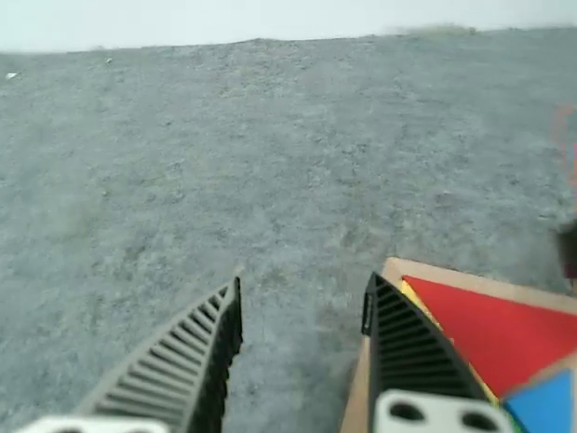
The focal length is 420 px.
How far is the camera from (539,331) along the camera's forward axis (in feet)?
0.595

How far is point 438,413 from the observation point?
7.1 centimetres

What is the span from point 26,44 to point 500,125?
16.95 inches

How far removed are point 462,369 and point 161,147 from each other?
0.249 m

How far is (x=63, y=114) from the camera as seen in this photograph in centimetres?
32.3

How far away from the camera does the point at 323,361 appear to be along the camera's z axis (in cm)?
19.0

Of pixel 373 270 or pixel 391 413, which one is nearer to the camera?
pixel 391 413

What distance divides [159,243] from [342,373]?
0.407 ft

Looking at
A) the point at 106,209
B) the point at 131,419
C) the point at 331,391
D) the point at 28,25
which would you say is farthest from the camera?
the point at 28,25

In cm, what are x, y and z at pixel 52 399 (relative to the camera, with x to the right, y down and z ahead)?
(-11.0, 8.5, 19.4)

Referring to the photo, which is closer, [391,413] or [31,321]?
[391,413]

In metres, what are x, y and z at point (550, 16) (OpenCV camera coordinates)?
(0.195, -0.149, 0.314)

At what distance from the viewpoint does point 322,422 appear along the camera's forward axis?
0.176 meters

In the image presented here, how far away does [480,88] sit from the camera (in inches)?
10.94

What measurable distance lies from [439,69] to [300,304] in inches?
7.78

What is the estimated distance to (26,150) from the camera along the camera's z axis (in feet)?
0.997

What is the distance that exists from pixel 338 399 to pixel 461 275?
0.268 feet

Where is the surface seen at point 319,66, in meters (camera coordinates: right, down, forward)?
(0.023, -0.112, 0.317)

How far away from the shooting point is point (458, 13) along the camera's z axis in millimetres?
332

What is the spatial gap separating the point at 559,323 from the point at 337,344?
0.097 m

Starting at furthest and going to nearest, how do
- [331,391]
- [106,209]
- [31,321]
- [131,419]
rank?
1. [106,209]
2. [31,321]
3. [331,391]
4. [131,419]

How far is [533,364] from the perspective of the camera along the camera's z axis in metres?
0.174

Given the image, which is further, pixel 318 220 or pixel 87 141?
pixel 87 141
